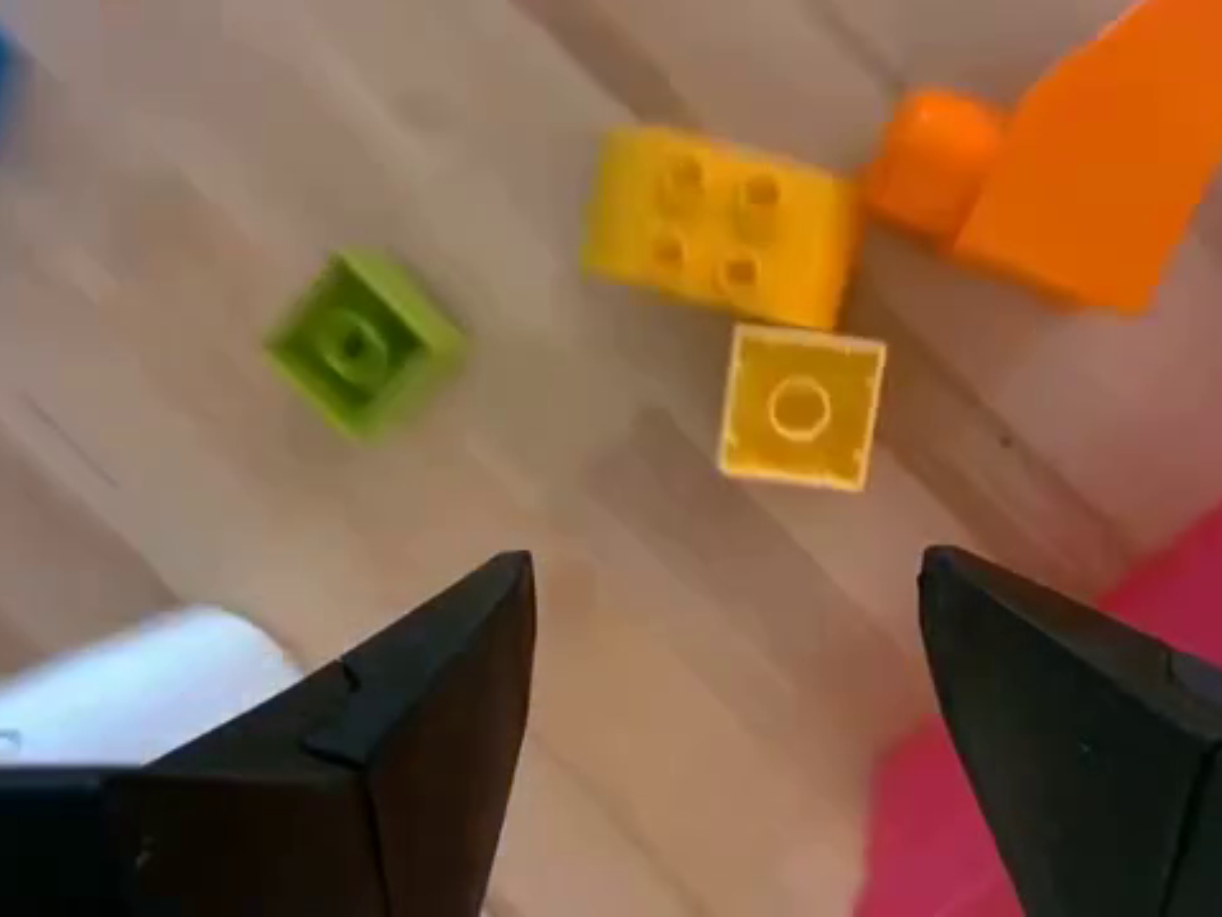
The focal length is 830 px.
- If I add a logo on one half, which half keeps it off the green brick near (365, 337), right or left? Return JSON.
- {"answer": "right"}
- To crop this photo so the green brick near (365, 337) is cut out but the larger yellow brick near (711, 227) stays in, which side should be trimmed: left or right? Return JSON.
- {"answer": "left"}
